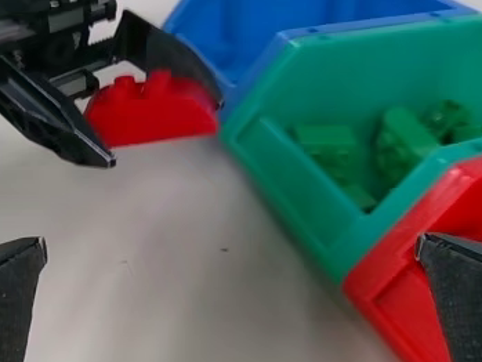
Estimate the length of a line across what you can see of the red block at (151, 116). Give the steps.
Actual span ≈ 2.9 cm
Edges: (146, 79), (155, 142)
Span in the image = √((155 - 146)² + (142 - 79)²) = 64 px
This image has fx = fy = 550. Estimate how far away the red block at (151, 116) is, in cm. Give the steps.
Distance from the camera = focal length · actual span / span in the image = 550 · 2.9 / 64 = 24.9 cm
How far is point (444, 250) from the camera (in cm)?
9.4
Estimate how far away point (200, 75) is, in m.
0.26
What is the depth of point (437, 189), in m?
0.21
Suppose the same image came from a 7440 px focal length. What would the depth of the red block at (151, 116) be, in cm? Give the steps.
Distance from the camera = focal length · actual span / span in the image = 7440 · 2.9 / 64 = 337.1 cm
